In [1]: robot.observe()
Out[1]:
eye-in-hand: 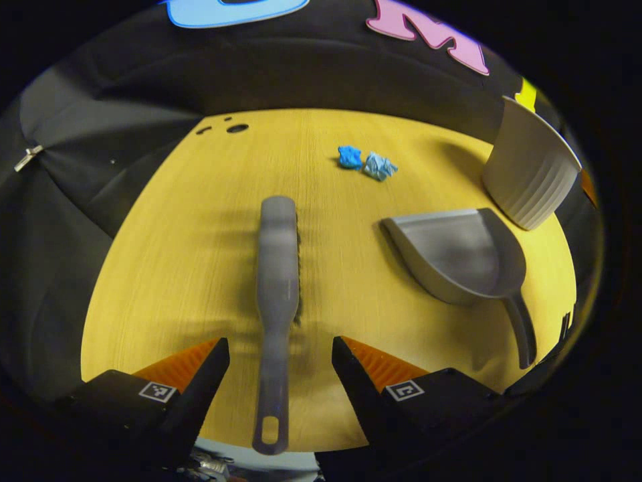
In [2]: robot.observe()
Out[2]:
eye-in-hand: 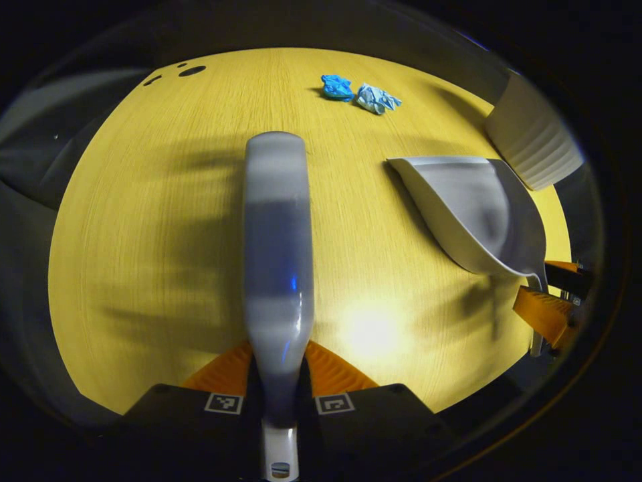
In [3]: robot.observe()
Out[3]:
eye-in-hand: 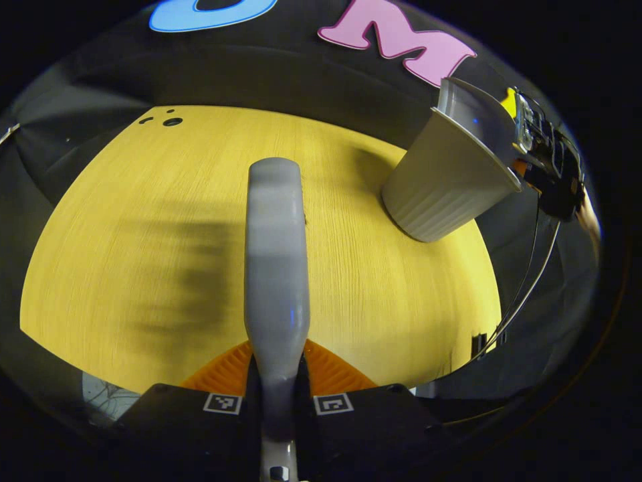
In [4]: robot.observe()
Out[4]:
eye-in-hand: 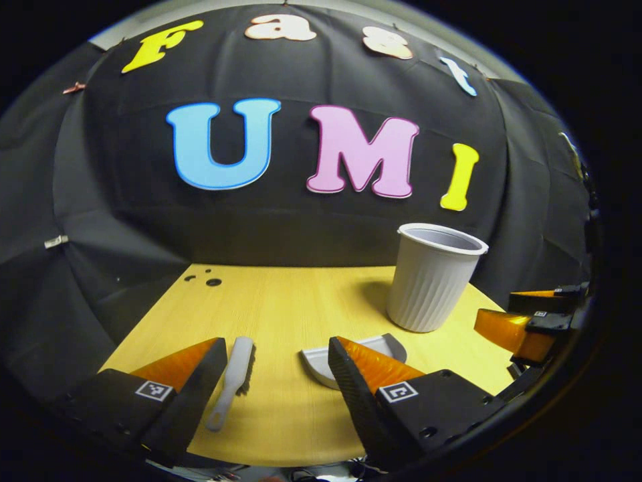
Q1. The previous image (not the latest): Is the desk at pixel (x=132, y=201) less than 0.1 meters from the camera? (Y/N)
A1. N

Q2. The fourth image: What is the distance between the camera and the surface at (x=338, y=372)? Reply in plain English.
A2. I'd estimate 0.105 meters.

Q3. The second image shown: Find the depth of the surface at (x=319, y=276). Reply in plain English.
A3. Maybe 0.158 meters.

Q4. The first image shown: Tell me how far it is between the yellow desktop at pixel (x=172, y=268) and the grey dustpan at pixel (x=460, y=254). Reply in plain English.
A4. Somewhere around 0.379 meters.

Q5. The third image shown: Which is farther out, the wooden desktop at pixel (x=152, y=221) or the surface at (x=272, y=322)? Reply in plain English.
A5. Looks like the wooden desktop at pixel (x=152, y=221).

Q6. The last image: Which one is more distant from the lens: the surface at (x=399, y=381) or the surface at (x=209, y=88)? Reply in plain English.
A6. The surface at (x=209, y=88) is further.

